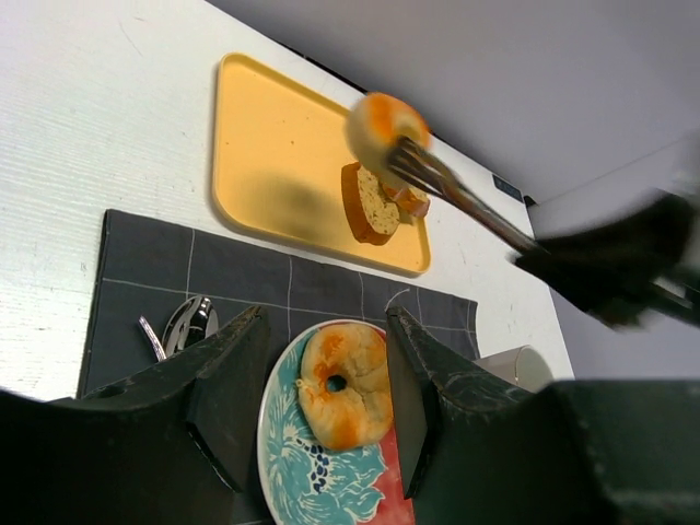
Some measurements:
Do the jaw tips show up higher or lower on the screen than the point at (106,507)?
higher
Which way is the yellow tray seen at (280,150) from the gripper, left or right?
left
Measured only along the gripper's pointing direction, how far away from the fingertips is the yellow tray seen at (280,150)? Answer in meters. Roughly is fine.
about 0.32 m
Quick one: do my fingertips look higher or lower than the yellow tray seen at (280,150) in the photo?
lower
